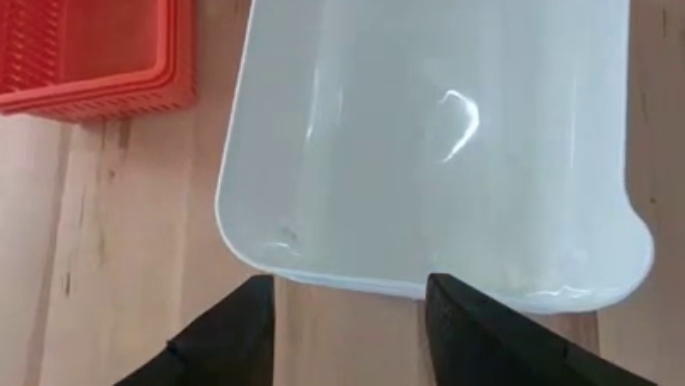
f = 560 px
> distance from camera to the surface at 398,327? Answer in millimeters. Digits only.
296
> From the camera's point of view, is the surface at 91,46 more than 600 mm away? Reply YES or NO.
NO
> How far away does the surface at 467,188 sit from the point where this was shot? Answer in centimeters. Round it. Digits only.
31
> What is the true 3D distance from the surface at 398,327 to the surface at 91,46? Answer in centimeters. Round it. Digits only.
27
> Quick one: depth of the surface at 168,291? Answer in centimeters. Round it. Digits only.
32
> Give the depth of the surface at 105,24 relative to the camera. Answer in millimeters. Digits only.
364
